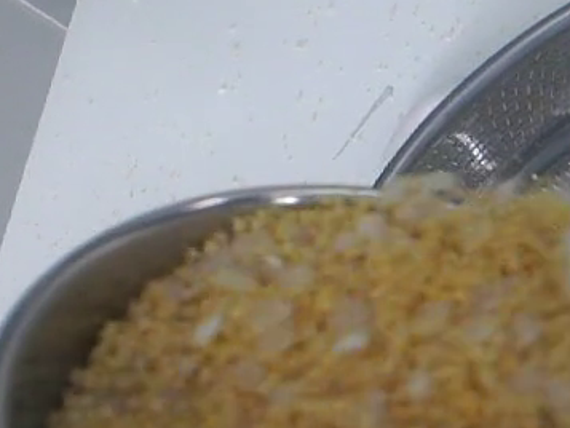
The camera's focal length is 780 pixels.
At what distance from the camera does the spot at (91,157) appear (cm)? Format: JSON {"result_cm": 45.5}
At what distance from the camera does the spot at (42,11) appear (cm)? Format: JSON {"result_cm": 104.1}
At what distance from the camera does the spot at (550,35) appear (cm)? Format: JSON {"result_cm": 20.6}
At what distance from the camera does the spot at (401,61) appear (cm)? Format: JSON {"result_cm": 31.4}
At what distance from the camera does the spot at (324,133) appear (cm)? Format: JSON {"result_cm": 32.8}
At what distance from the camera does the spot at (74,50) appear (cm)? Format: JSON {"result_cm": 54.3}
